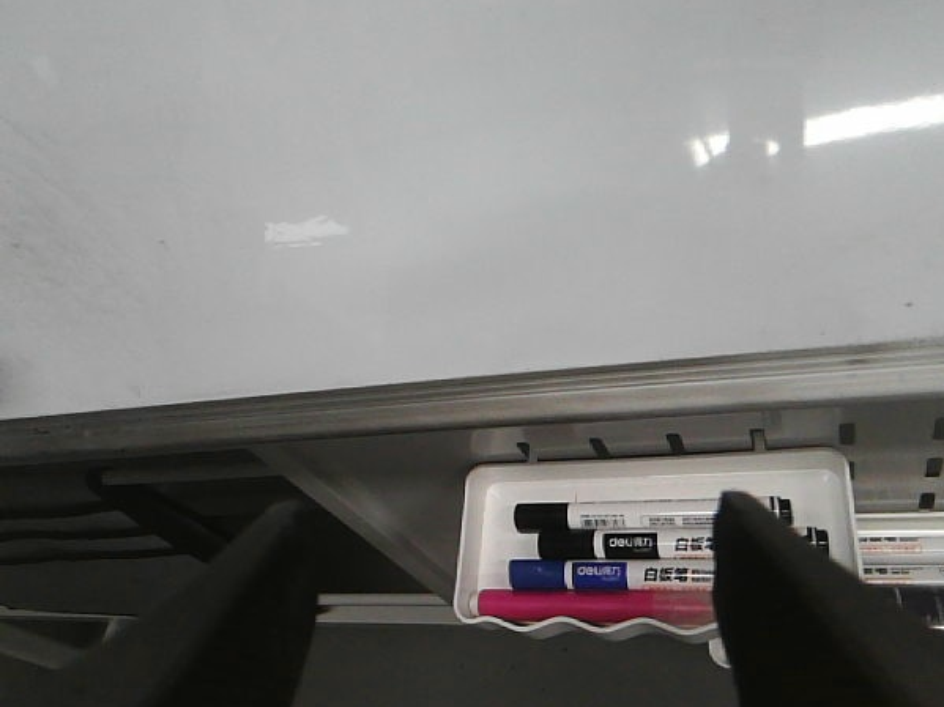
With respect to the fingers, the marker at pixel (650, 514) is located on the right.
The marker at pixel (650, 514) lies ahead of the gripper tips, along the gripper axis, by 10 in.
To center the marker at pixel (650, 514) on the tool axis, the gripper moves 3 in right and 6 in down.
